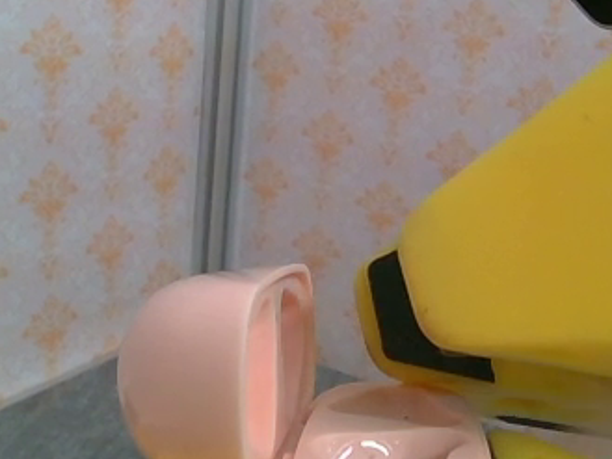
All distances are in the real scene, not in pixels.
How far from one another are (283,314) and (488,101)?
611mm

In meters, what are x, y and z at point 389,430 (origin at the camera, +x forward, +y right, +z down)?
(0.075, 0.009, 0.020)

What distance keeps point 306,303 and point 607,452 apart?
0.652 meters

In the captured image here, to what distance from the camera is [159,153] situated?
764mm

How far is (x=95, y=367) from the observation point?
701mm

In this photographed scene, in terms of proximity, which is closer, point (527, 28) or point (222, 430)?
point (222, 430)

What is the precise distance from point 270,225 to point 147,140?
0.162 m

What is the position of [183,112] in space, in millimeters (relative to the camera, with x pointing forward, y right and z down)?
(779, -127, -123)

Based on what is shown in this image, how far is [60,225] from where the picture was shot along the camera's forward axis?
67.9cm

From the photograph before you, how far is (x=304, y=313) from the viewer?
0.316 ft

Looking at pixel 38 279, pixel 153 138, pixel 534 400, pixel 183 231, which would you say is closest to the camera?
pixel 534 400

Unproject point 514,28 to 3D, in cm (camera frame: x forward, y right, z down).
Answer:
(63.4, 18.6, -18.0)

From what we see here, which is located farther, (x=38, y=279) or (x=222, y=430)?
(x=38, y=279)

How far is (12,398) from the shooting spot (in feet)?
2.193

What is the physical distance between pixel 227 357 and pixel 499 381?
1.78 inches

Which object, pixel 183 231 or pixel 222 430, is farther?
pixel 183 231

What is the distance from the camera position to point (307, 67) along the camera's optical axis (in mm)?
754

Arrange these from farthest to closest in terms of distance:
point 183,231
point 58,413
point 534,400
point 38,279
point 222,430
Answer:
point 183,231
point 38,279
point 58,413
point 534,400
point 222,430

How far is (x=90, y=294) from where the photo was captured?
729mm

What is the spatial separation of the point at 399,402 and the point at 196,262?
77.3 cm

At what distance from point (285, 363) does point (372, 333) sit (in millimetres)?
17

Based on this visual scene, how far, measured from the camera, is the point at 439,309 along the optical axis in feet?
0.244

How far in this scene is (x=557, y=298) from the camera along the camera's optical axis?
6.9cm
